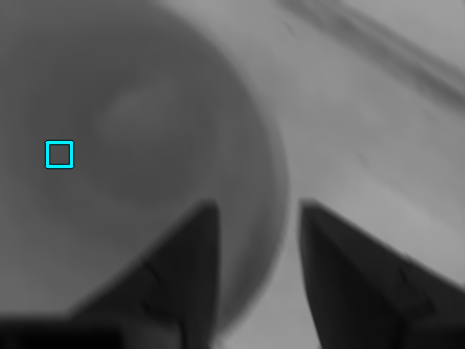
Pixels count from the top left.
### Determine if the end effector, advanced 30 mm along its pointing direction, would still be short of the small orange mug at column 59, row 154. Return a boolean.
true

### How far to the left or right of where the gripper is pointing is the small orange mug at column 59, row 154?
left: 70 mm

